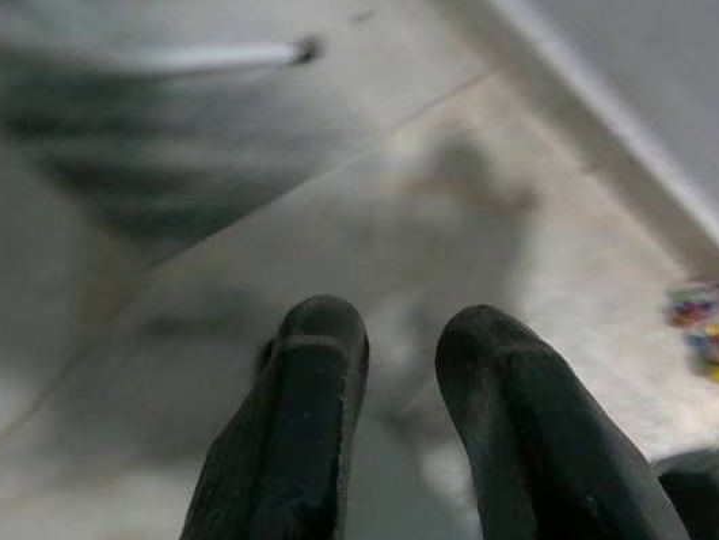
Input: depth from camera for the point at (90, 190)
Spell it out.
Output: Eighty centimetres.
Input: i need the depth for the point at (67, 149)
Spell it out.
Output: Eighty-one centimetres.
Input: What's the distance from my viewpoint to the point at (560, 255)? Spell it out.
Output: Sixty-eight centimetres.
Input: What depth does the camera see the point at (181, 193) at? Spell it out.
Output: Seventy-seven centimetres.
